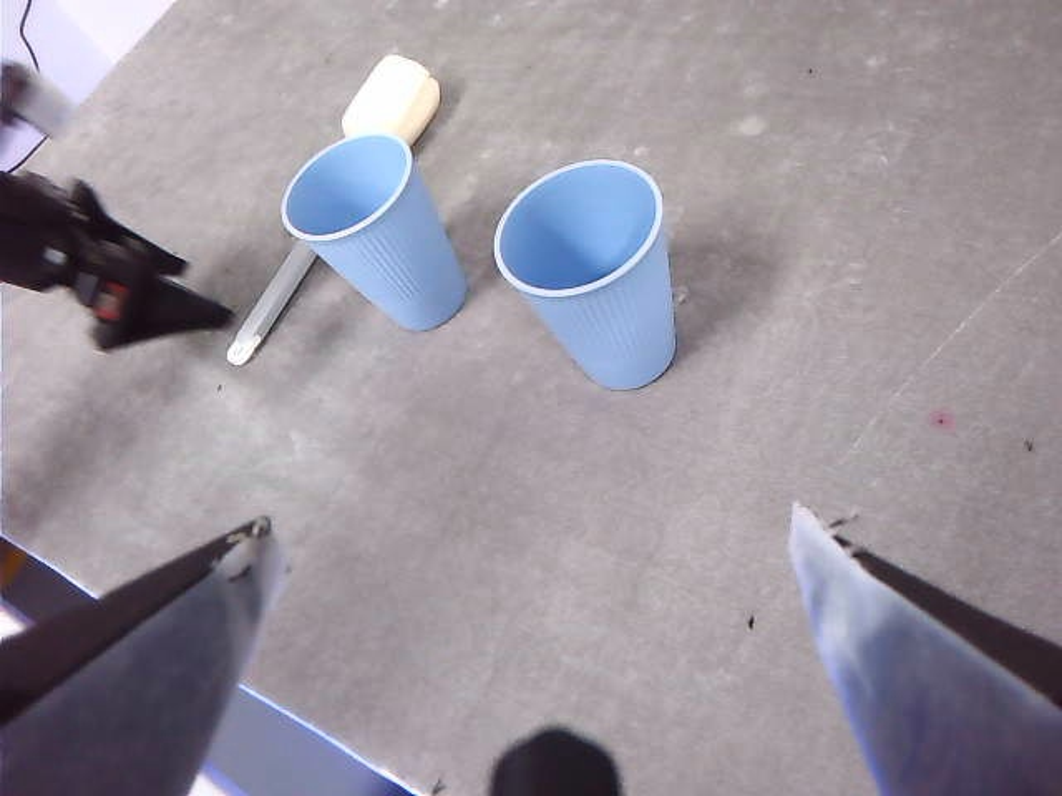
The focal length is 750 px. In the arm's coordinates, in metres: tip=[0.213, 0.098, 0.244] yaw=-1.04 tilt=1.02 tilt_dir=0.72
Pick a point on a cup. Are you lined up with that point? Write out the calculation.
Cup: at (581, 247)
Where the gripper would land if it went straight down: (695, 768)
Gap right in the image ≈ -0.026 m
Gap up in the image ≈ 0.245 m
Image right, in the arm's axes = (cos(yaw), sin(yaw)) = (cos(-1.04), sin(-1.04)) = (0.506, -0.862)
Image up, in the arm's axes = (-sin(yaw), cos(yaw)) = (0.862, 0.506)
Move = gap right * image right + gap up * image up = -0.026 * (0.506, -0.862) + 0.245 * (0.862, 0.506) = (0.198, 0.146) m
New position = tip + move = (0.213, 0.098) + (0.198, 0.146) = (0.411, 0.244) m
Distance to move = sqrt(0.198^2 + 0.146^2) = 0.246 m
Lined up (within 0.02 m)? 0.246 >= 0.02, so no
